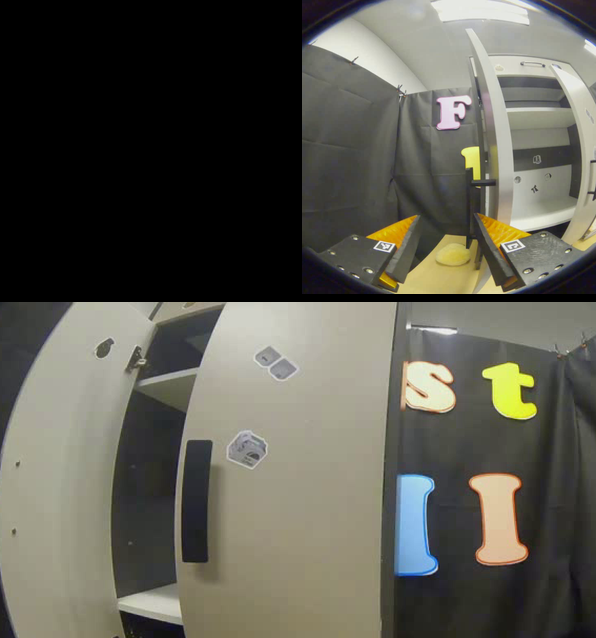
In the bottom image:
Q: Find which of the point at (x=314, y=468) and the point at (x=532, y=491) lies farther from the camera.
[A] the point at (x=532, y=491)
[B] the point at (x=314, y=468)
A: A
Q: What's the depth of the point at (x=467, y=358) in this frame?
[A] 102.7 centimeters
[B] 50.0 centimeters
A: A
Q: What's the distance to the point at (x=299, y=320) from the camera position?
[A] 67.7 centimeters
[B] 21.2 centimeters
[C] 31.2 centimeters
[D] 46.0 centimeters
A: D
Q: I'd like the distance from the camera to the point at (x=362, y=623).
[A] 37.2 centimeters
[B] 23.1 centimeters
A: A
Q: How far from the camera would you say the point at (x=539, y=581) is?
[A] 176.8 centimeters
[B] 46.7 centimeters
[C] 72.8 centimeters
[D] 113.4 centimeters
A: C
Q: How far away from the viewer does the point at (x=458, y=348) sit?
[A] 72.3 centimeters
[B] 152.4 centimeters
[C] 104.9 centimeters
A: C
